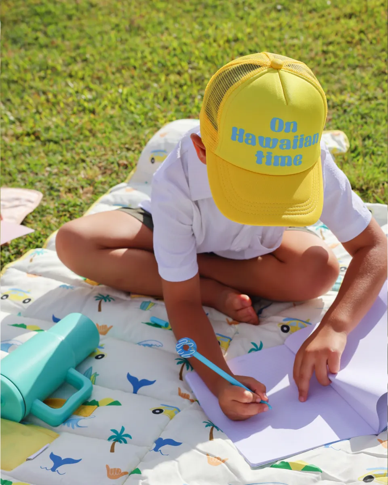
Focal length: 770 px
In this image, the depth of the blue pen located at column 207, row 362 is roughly 39.2 inches.
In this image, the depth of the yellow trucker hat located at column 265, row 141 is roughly 36.2 inches.
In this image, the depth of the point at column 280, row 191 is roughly 37.5 inches.
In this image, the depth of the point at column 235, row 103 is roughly 36.2 inches.
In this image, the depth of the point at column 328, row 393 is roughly 40.2 inches.
